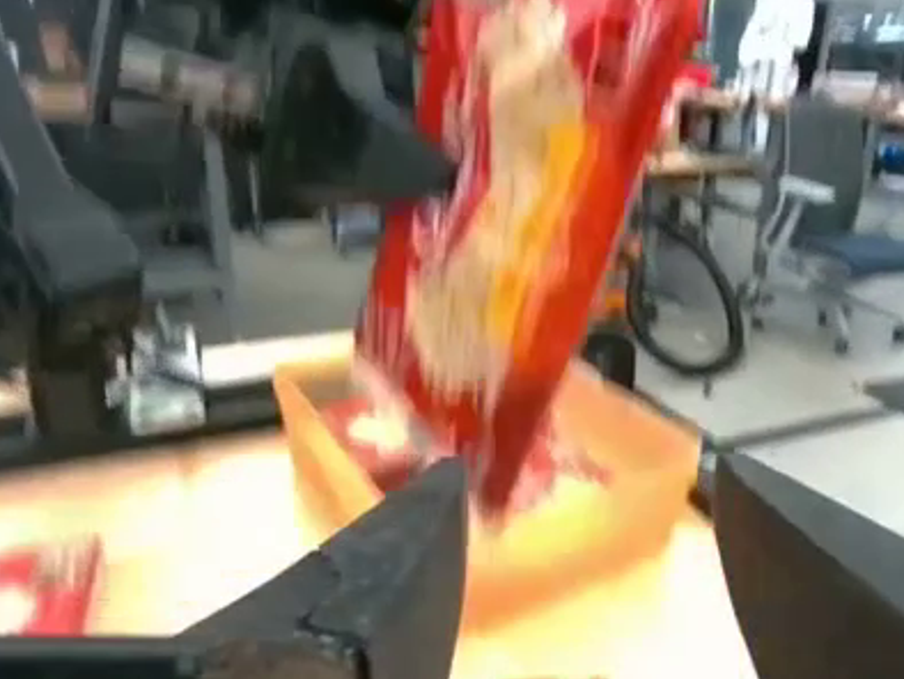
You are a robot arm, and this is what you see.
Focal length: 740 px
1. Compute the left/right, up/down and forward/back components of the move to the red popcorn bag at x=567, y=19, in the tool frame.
Right by 0.002 metres / up by 0.070 metres / forward by 0.106 metres.
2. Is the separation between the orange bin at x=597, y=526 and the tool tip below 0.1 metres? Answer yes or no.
No.
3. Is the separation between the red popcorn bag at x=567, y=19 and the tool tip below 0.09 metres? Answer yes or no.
No.
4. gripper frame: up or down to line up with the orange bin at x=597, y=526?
Down.
